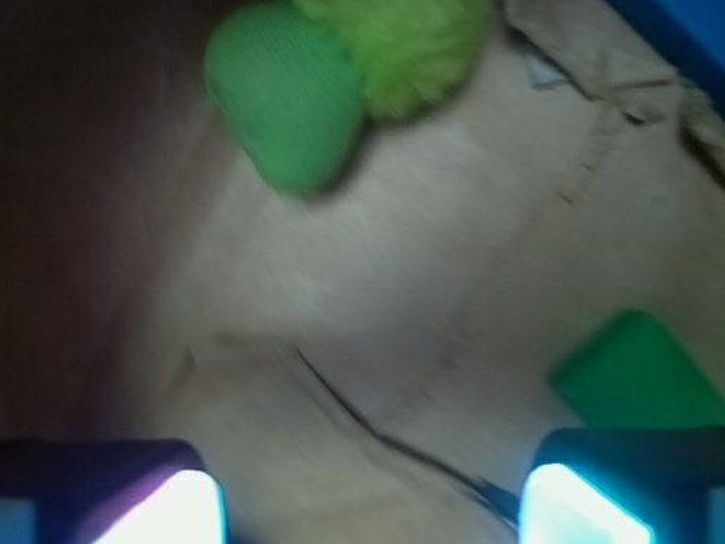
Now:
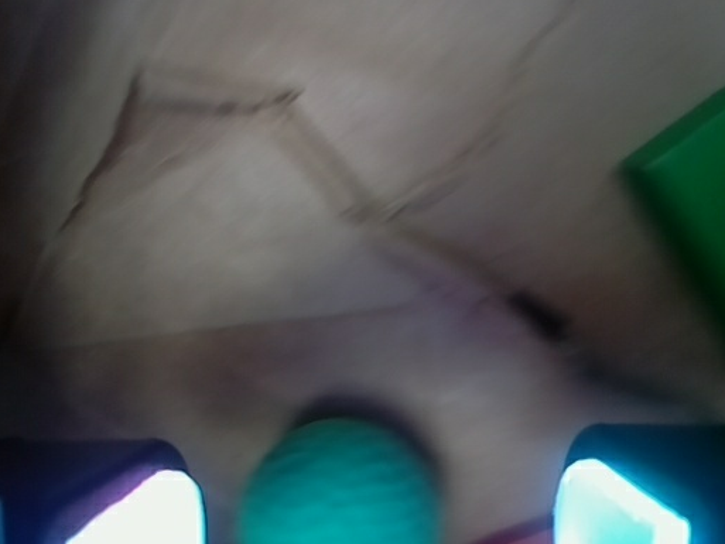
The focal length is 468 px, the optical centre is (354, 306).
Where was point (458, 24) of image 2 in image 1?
[418, 294]
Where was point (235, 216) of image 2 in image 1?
[258, 435]
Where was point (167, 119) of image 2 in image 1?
[205, 367]
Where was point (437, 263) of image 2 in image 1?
[417, 465]
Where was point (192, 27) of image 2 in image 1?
[223, 302]
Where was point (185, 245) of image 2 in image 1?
[219, 457]
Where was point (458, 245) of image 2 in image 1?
[432, 450]
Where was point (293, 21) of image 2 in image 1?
[297, 297]
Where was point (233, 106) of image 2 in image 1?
[255, 357]
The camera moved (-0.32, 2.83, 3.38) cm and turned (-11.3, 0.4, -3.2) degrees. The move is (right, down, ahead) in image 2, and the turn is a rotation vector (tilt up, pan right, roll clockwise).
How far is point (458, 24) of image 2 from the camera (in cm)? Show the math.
Match in image 1: (418, 294)
Lens distortion: too large to triangulate
Estimated depth ≈ 8.8 cm
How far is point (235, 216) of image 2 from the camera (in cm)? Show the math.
Match in image 1: (258, 435)
Lens distortion: small
Without the rotation = (258, 435) rotated by (11.3, -0.4, 3.2) degrees = (253, 334)
Parallax in y = 334 − 216 = 118 px
Pixels from centre = 334 − 306 = 28 px
Depth = (focal length × move down − pixels from centre × move ahead) / parallax = (468 × 2.83 − 28 × 3.38) / 118 = (1324.44 − 94.64) / 118 = 1229.8 / 118 = 10.4 cm
